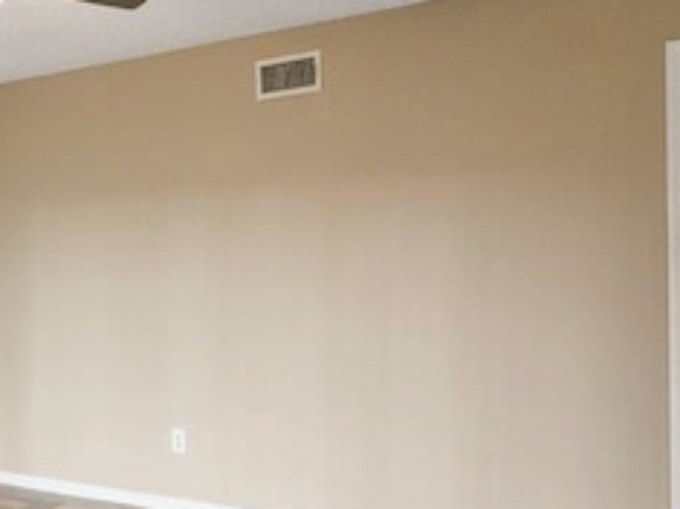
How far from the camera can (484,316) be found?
4306 mm

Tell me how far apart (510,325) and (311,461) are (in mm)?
1148

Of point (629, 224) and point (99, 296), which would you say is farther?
point (99, 296)

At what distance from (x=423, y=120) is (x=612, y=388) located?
1370 millimetres

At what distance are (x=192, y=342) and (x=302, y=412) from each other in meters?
0.72

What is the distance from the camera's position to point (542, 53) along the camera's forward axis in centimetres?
422

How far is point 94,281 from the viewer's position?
5249 millimetres

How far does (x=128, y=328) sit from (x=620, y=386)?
247cm

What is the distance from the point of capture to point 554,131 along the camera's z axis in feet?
13.8

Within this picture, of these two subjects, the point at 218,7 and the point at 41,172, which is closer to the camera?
the point at 218,7

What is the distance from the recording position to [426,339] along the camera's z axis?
4.41m

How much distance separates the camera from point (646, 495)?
402 centimetres

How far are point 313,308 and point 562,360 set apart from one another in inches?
44.4

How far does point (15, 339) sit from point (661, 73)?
12.0 feet

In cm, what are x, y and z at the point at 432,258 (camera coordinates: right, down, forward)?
(38, 2, 442)

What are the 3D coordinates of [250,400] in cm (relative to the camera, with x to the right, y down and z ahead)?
(-46, 74, 479)

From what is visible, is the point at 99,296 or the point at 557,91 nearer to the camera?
the point at 557,91

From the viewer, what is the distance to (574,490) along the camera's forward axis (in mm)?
4135

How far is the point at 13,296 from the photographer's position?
216 inches

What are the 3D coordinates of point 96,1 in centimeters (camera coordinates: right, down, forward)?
(-78, -82, 295)

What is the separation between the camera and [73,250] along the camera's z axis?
5.30m
